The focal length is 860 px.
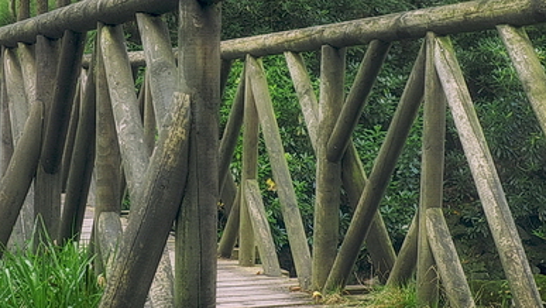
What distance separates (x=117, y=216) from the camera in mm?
3903

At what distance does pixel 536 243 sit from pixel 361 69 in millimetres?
6585

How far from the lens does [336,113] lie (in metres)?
5.76

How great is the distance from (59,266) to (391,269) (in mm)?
2525

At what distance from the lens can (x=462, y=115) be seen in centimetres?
449

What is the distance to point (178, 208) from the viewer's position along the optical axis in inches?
124

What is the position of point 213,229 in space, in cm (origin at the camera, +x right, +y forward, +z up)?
(-22, 316, -28)

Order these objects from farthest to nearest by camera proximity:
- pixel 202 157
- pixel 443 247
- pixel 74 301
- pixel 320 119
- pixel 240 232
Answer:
1. pixel 240 232
2. pixel 320 119
3. pixel 443 247
4. pixel 74 301
5. pixel 202 157

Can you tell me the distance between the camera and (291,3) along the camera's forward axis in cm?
1189

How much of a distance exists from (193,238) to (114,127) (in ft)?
3.40

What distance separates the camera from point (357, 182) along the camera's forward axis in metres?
5.91

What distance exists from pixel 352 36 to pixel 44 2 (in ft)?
52.4

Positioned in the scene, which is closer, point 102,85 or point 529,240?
point 102,85

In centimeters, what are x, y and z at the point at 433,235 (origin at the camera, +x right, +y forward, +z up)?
(88, 487, -45)

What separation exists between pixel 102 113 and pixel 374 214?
2047 millimetres

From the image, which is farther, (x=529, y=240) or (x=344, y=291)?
(x=529, y=240)

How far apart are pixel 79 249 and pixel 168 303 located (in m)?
1.11

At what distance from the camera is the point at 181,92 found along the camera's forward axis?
10.4 feet

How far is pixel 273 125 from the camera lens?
20.6 feet

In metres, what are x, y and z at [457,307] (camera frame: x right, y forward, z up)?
(0.96, 4.62, -0.79)

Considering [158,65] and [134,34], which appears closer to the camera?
[158,65]

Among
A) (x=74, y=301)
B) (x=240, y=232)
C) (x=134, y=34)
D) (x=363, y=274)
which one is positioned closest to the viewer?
(x=74, y=301)

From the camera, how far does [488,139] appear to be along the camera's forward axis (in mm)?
10329
